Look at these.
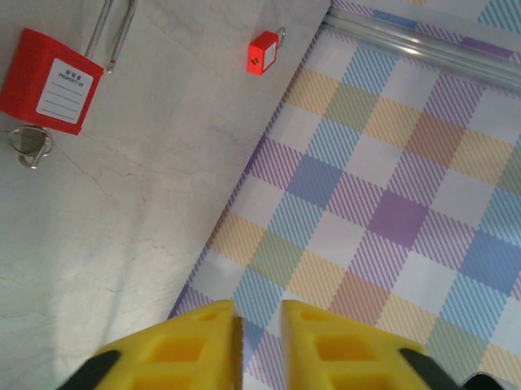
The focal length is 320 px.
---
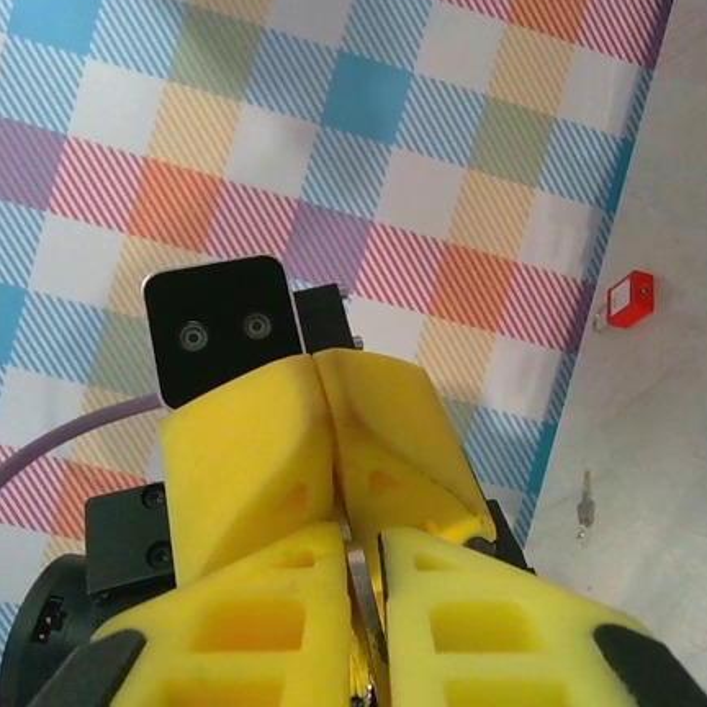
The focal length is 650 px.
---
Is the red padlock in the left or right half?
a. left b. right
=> b.
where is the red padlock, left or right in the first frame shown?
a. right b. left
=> b.
